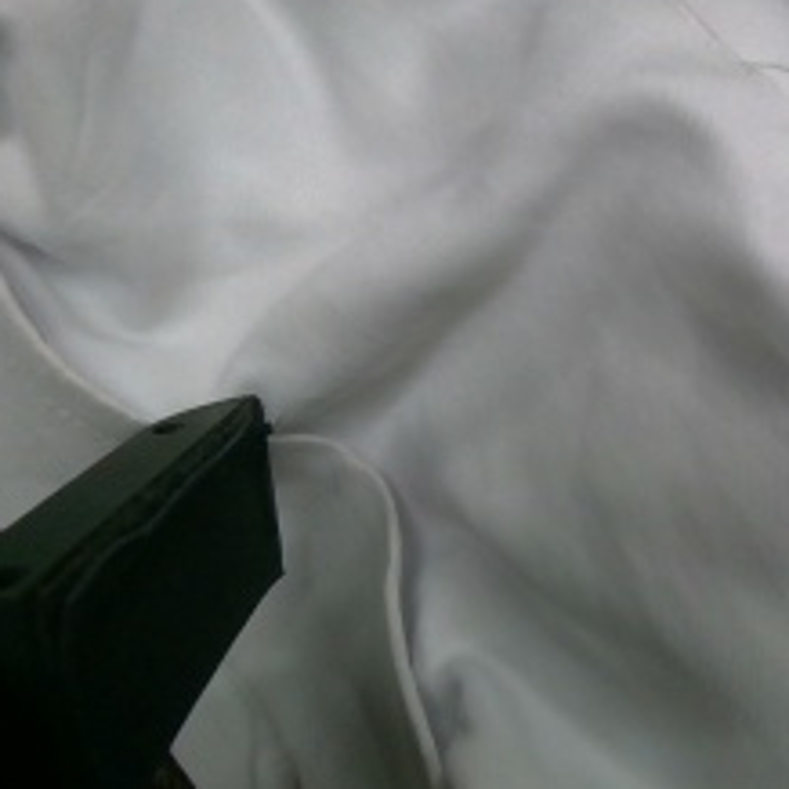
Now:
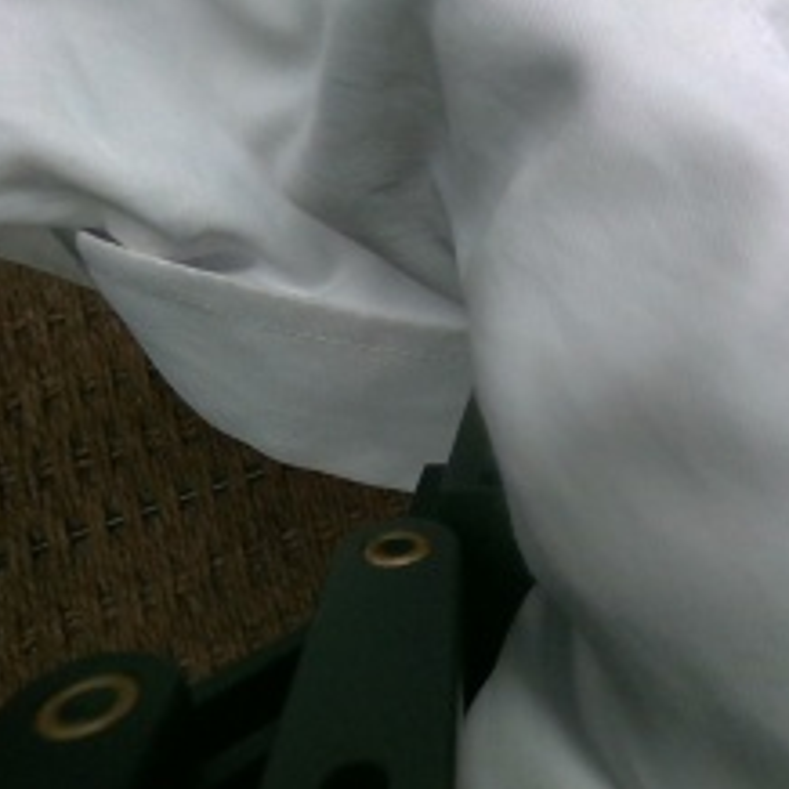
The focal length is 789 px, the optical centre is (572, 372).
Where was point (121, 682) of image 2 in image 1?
on the gripper
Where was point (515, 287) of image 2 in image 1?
moved
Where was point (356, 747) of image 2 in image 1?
on the gripper
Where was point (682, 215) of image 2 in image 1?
moved
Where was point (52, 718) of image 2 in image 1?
on the gripper
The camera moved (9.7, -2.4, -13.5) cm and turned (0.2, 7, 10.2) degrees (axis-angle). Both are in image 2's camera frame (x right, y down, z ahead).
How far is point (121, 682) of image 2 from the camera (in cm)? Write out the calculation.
In image 1: it moves with the camera, so can't triangulate
Estimated depth ≈ 6.1 cm
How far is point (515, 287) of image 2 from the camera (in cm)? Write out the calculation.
In image 1: it moved, so can't triangulate
Estimated depth ≈ 6.4 cm
